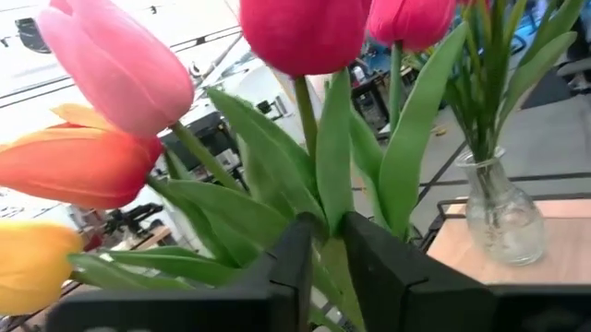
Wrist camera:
Let me know the depth of point <197, 29>.
Options: 251.9cm | 167.1cm | 379.7cm | 572.2cm
Answer: 379.7cm
Compute the depth of point <459, 268> in camera coordinates.
Options: 54.0cm | 37.6cm | 77.6cm | 26.2cm
Answer: 37.6cm
Distance of point <439, 179> from the lens?
Options: 293.1cm | 607.4cm
Answer: 293.1cm
When you look at this picture and think about how far things are from the camera, which would you say is nearer, point <306, 159> or point <221, 312>?
Options: point <306, 159> | point <221, 312>
Answer: point <221, 312>
I want the one farther from the camera, point <387, 295> or point <469, 45>.
Options: point <469, 45> | point <387, 295>
Answer: point <469, 45>
How far is point <221, 312> to point <439, 179>?
Options: 321.8cm | 162.0cm | 228.3cm
Answer: 321.8cm
